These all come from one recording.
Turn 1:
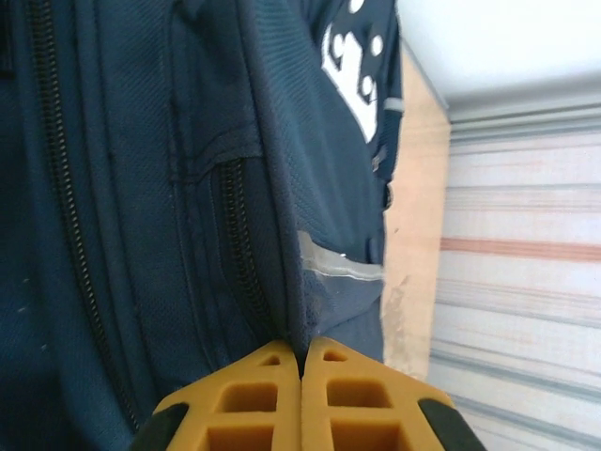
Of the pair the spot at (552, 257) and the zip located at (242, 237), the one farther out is the spot at (552, 257).
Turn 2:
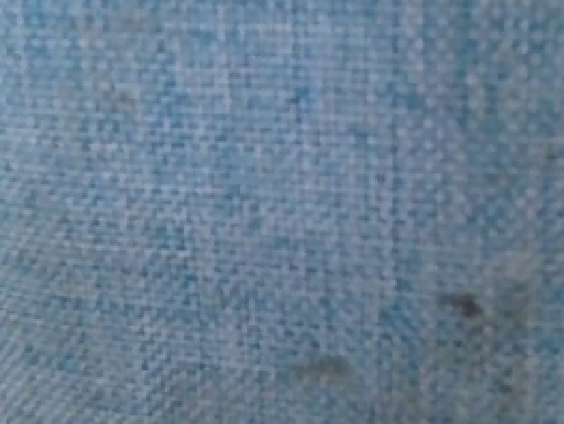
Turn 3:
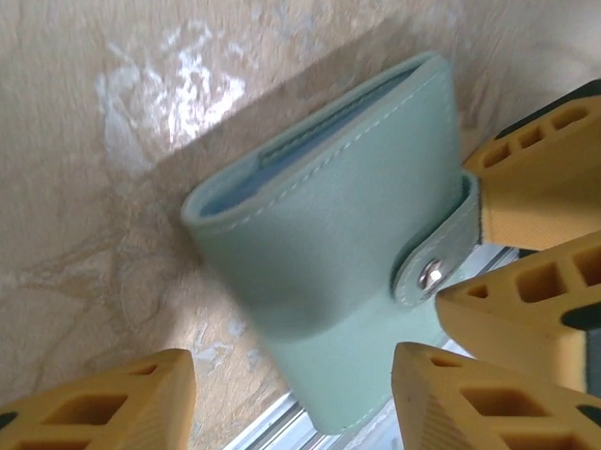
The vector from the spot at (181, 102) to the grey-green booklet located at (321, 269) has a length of 4.6 centimetres.
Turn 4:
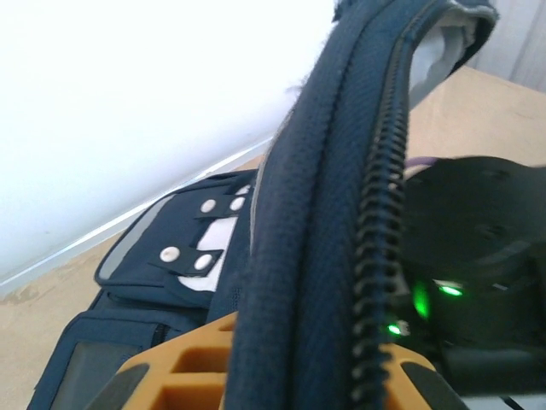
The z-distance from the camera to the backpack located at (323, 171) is 6.3 centimetres.
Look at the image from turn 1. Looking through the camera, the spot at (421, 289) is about 61.9 centimetres away.
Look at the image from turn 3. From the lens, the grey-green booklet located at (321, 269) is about 9.2 centimetres away.
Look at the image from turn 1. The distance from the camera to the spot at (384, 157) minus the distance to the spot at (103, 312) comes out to 26.6 centimetres.
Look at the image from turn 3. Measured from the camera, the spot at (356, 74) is 10.1 centimetres away.
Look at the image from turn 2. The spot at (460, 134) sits 5.0 centimetres from the camera.
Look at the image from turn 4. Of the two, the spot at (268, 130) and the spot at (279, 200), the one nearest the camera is the spot at (279, 200).
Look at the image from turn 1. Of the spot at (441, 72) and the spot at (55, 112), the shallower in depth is the spot at (55, 112).
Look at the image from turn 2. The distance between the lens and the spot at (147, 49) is 5.3 centimetres.
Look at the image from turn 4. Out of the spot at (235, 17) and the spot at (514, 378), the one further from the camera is the spot at (235, 17).
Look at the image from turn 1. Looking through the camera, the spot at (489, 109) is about 74.4 centimetres away.
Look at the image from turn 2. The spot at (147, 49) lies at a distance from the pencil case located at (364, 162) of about 1.7 centimetres.
